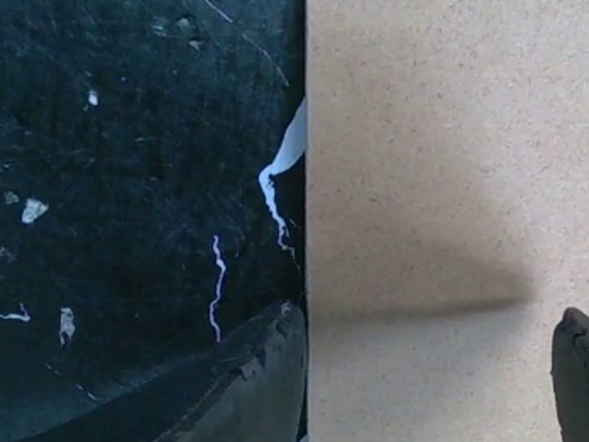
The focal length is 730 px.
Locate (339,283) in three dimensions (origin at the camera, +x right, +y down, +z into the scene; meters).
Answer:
(0.009, 0.013, 0.148)

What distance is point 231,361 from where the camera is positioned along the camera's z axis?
11.2 centimetres

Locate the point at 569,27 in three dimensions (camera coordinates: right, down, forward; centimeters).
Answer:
(5.1, -3.6, 12.9)

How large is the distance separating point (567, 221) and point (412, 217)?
3.4 centimetres

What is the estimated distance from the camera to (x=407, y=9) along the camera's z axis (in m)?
0.126

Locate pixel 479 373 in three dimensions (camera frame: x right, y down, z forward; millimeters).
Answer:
(42, 35, 161)

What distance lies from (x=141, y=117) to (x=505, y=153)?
0.218 feet

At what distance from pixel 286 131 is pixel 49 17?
0.134ft

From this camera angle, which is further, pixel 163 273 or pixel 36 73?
pixel 163 273

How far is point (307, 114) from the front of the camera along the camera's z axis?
0.133 meters

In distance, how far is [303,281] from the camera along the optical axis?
0.492 ft

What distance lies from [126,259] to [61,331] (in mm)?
19

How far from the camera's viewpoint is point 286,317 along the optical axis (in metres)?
0.137

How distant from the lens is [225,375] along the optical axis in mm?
106

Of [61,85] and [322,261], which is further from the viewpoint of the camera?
[322,261]

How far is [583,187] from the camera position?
0.470ft

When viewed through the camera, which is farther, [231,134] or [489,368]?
[489,368]

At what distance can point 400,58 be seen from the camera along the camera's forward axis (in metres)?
0.129

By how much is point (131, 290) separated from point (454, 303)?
6.4 cm

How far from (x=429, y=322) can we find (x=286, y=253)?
0.113 feet

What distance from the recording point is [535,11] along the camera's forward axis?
12.7 centimetres
